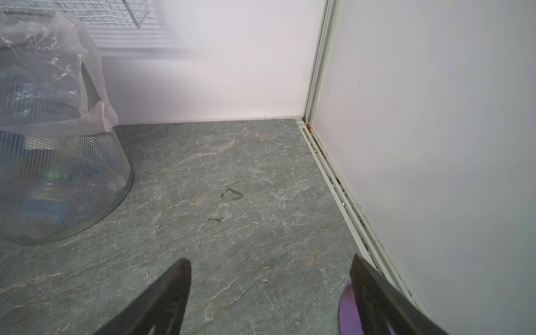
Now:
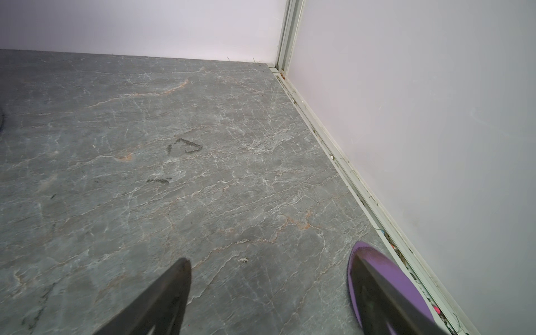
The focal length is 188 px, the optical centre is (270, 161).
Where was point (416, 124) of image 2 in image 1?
[407, 186]
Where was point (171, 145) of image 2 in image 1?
[223, 193]
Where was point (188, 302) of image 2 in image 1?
[231, 302]
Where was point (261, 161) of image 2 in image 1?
[284, 207]
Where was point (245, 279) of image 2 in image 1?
[266, 293]
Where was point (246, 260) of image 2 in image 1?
[268, 280]
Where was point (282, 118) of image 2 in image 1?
[303, 169]
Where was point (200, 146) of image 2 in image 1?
[241, 194]
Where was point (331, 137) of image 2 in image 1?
[347, 184]
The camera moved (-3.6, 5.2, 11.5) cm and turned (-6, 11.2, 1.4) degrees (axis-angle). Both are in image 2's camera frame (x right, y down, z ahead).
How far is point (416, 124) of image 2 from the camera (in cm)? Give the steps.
Same point in image 1: (407, 186)
Lens distortion: small
Corrected for the turn = (407, 186) rotated by (6, -11.2, -1.4) degrees = (357, 162)
Disparity in x = 357 − 416 = -59 px
Pixels from centre = 357 − 270 = 87 px
Depth = (focal length × move right − pixels from centre × move ahead) / disparity = (188 × (-3.6) − 87 × 11.5) / (-59) = (-676.8 − 1000.5) / (-59) = -1677.3 / (-59) = 28.4 cm
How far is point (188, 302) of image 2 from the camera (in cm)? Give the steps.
Same point in image 1: (231, 302)
Lens distortion: small, but non-square pixels can throw off triangulation
Depth ≈ 17.3 cm
